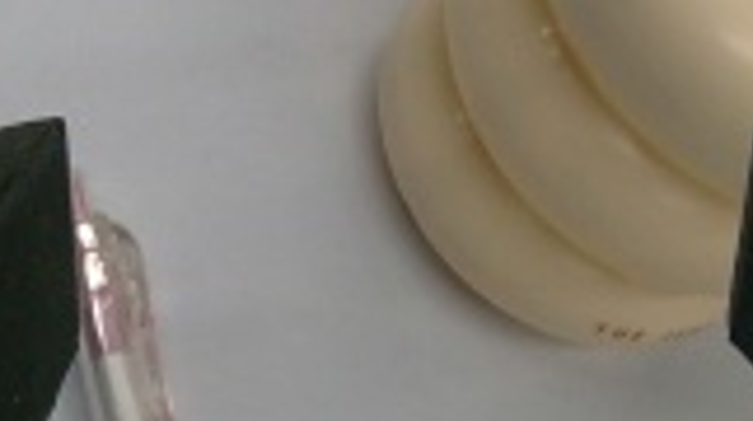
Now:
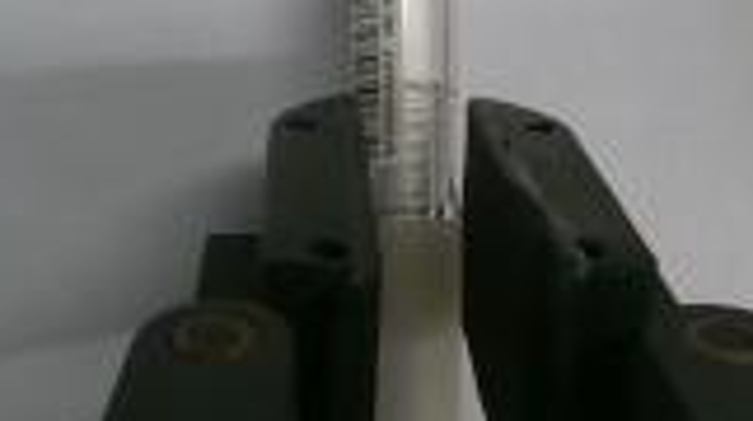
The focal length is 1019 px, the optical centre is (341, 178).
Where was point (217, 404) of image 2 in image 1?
on the gripper
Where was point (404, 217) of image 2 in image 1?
out of view
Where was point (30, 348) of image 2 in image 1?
out of view
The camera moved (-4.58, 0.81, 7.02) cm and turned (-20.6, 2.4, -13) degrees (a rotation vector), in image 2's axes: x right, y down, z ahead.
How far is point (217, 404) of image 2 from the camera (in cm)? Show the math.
Match in image 1: it moves with the camera, so can't triangulate
Depth ≈ 6.5 cm
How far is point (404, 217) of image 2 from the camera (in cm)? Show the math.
Match in image 1: out of view, so can't triangulate
Depth ≈ 9.7 cm
